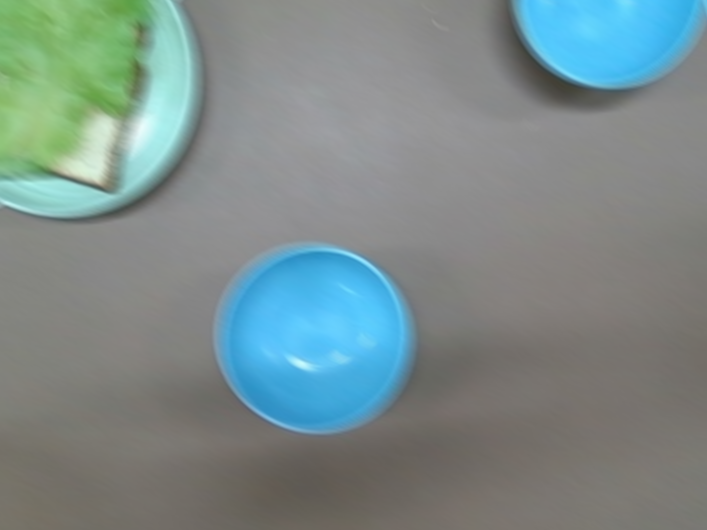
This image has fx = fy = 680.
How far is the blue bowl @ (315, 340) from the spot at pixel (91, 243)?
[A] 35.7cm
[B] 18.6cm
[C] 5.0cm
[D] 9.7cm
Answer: [B] 18.6cm
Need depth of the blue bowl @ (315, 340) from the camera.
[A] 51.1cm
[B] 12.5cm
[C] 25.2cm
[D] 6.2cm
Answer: [A] 51.1cm
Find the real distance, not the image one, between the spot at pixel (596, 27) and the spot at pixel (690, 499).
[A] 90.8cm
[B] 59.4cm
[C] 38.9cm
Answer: [C] 38.9cm
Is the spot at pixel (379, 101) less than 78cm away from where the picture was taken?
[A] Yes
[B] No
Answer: [A] Yes
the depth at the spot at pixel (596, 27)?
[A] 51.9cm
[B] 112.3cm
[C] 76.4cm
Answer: [A] 51.9cm
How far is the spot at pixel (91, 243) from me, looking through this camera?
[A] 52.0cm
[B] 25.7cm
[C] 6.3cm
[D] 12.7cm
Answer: [A] 52.0cm
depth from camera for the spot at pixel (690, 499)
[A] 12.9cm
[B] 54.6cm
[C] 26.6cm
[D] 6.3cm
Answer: [B] 54.6cm
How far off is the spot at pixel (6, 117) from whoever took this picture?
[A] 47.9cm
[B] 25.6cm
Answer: [A] 47.9cm
